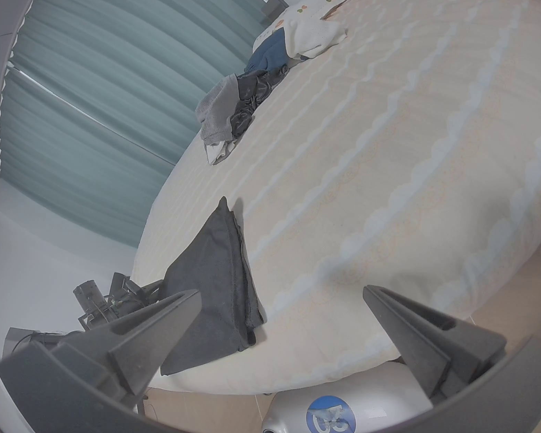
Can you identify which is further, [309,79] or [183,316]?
[309,79]

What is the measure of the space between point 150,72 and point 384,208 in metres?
1.842

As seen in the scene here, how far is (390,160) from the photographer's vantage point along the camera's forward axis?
139 mm

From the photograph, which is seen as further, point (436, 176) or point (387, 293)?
point (436, 176)

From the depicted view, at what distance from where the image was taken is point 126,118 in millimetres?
1230

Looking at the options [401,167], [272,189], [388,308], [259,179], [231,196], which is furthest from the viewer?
[231,196]

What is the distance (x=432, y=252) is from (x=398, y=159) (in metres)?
0.085

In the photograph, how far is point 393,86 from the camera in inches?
6.07

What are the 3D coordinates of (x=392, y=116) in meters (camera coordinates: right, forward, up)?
(0.129, 0.148, 0.104)

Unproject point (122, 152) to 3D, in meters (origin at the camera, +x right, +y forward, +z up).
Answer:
(-1.506, 1.425, 0.610)

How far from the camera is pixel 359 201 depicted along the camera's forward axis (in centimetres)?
15.1

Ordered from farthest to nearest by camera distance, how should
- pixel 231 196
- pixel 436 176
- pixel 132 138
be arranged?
pixel 132 138 > pixel 231 196 > pixel 436 176

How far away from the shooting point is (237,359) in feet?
0.606

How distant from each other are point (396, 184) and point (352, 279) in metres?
0.086

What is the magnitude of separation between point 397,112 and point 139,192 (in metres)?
2.332

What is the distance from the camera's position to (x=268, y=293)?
188 millimetres

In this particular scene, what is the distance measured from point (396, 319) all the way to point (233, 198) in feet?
1.013

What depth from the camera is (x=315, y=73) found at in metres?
0.302

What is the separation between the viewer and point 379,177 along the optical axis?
143mm

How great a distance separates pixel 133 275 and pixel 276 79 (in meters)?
1.288

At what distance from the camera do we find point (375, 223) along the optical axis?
13.4 cm

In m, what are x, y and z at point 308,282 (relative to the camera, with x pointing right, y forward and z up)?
(0.034, 0.160, -0.061)

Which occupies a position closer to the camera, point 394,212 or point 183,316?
point 183,316
